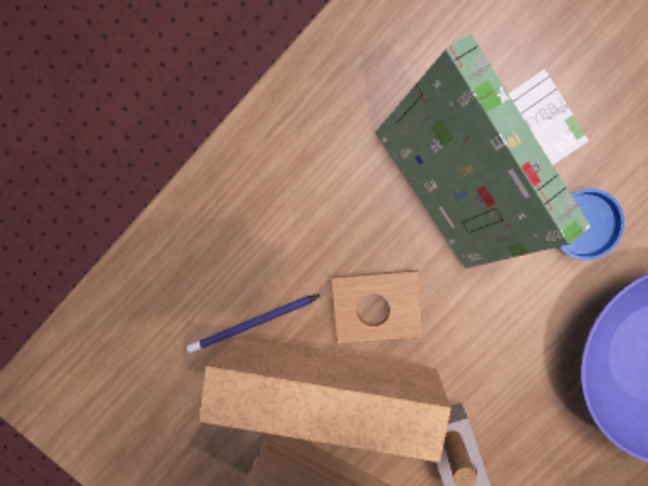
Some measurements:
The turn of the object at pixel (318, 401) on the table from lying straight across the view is 9°.
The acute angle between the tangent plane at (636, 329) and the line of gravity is 90°.
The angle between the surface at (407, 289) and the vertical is 90°.
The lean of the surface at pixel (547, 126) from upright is 90°.
